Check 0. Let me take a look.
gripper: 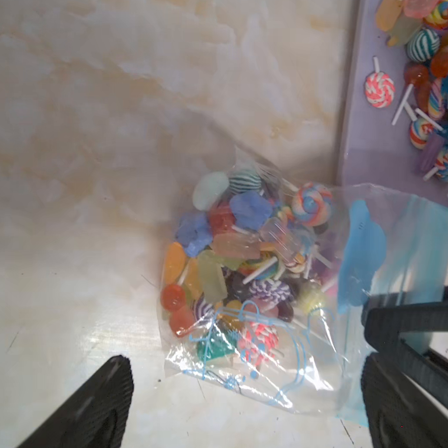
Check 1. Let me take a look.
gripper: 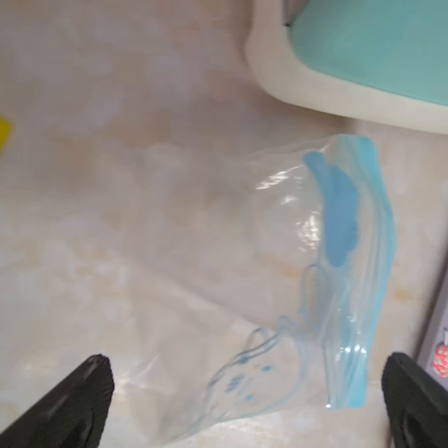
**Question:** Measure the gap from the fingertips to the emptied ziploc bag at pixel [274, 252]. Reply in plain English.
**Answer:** Straight-line range from the fingertips to the emptied ziploc bag at pixel [274, 252]: 9.6 cm.

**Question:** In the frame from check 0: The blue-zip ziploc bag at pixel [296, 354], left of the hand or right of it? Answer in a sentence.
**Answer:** To line up with the blue-zip ziploc bag at pixel [296, 354], the gripper must shift right.

